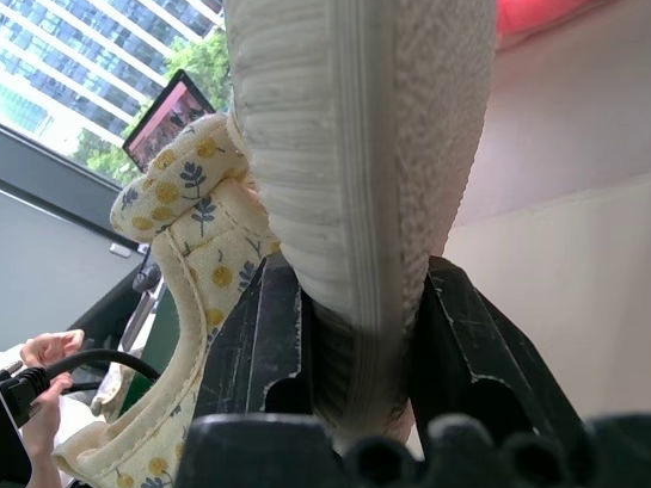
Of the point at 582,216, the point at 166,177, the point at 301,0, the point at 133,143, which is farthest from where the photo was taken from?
the point at 133,143

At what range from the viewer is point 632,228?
228 millimetres

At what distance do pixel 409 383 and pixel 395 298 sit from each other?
0.022 meters

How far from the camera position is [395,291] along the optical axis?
65 millimetres

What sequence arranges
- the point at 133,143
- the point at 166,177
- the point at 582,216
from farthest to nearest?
the point at 133,143 → the point at 582,216 → the point at 166,177

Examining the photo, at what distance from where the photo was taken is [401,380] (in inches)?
3.07

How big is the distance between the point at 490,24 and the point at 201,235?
7.9 centimetres

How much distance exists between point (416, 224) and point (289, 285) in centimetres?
2.2

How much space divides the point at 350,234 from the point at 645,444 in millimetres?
44

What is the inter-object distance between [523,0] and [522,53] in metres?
0.044

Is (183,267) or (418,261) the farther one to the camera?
(183,267)

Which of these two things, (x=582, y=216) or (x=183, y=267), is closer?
(x=183, y=267)

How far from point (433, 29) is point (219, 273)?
0.077 metres

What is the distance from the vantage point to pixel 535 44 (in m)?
0.342

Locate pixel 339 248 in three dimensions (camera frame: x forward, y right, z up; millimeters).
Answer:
(61, 2, -1)

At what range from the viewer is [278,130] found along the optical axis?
61 millimetres

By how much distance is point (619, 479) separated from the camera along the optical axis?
0.174ft

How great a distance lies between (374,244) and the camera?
2.37 inches

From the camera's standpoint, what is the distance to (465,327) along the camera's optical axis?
64 millimetres

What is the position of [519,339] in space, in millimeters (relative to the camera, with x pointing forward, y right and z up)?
(64, 26, -13)

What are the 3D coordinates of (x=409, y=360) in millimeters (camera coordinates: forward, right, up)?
(76, 13, -19)

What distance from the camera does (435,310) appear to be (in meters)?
0.068
